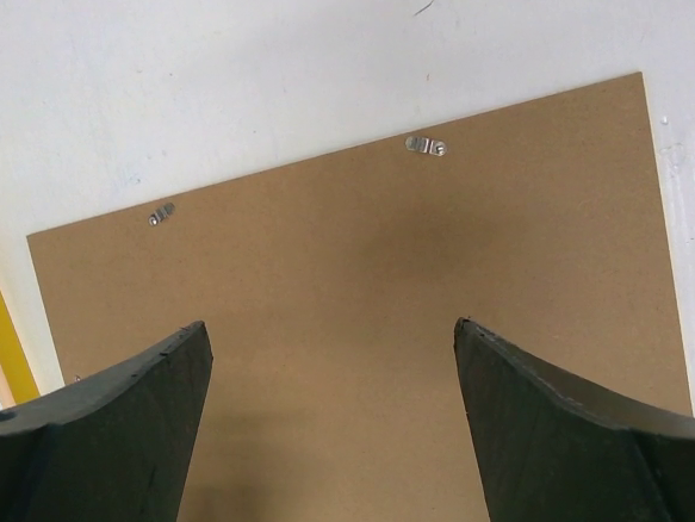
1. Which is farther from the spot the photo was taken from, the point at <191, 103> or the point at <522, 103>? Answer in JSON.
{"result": "point at <191, 103>"}
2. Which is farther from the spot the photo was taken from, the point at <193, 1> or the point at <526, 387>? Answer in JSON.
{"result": "point at <193, 1>"}
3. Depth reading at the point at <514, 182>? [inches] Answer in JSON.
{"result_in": 9.7}
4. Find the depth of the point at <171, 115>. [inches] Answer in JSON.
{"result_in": 11.4}
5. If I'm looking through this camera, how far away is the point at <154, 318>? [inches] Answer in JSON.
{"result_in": 12.1}
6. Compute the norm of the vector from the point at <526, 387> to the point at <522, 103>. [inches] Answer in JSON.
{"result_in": 7.6}
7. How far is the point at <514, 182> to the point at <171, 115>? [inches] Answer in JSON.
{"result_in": 8.4}
